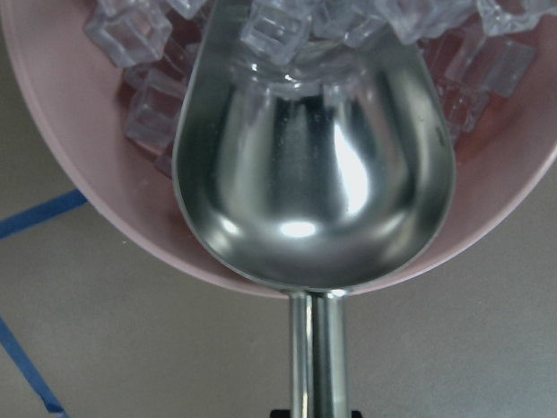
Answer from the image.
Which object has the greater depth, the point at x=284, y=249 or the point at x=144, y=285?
the point at x=144, y=285
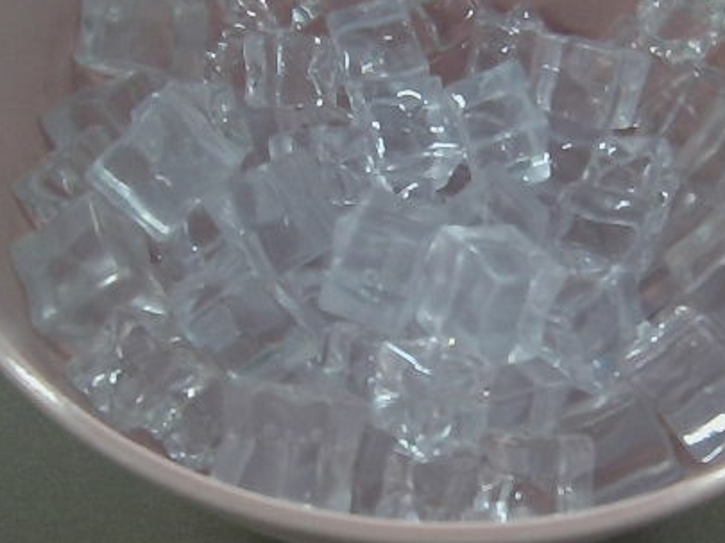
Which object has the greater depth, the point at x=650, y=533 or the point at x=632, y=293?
the point at x=650, y=533
